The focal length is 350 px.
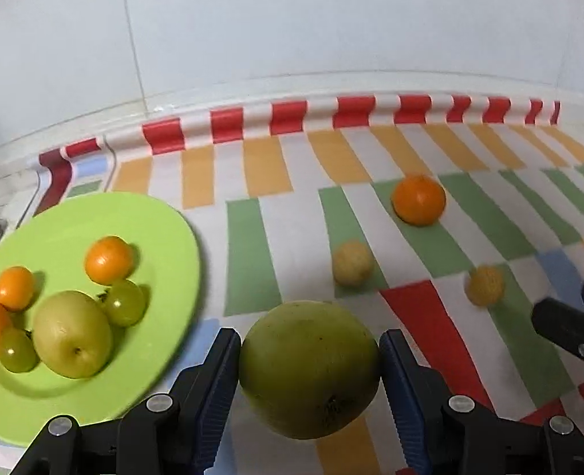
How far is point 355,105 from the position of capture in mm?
361

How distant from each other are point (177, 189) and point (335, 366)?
259mm

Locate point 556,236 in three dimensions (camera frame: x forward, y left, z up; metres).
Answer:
(0.246, -0.232, 0.002)

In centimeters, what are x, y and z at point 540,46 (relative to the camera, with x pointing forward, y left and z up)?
(35.4, -35.0, 27.8)

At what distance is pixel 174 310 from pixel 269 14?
29.2 cm

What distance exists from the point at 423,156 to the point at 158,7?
0.309 metres

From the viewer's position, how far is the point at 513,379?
164 mm

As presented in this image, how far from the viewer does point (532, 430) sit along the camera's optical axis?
2.41 inches

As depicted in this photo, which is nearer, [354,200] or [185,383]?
[185,383]

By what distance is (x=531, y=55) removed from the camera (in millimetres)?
365

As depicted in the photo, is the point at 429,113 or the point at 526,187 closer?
the point at 526,187

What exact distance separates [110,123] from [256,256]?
0.246 metres

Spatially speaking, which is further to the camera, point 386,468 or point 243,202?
point 243,202

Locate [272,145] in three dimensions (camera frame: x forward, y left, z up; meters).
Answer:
(0.359, 0.021, 0.096)

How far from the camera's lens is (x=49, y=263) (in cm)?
24.0

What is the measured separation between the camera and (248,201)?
11.48 inches

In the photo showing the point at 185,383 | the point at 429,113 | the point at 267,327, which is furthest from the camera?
the point at 429,113

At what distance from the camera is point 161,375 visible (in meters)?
0.179

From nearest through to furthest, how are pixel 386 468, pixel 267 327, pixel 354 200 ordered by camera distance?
pixel 267 327 < pixel 386 468 < pixel 354 200

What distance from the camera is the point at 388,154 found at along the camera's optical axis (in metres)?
0.340

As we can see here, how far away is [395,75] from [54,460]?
1.424ft

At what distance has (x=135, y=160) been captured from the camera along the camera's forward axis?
0.357 m

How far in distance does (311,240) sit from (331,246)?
0.015 metres
